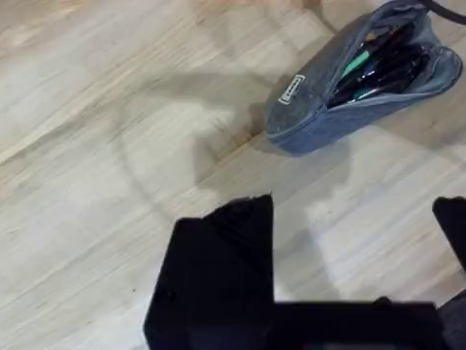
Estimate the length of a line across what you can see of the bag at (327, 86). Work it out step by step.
Real span ≈ 22.3 cm
Opposite edges: (265, 115), (437, 37)
Span in the image = sqrt((437 - 265)^2 + (115 - 37)^2) = 189 px
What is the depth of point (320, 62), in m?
0.381
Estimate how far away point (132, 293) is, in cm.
44.9
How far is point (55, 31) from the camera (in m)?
0.393
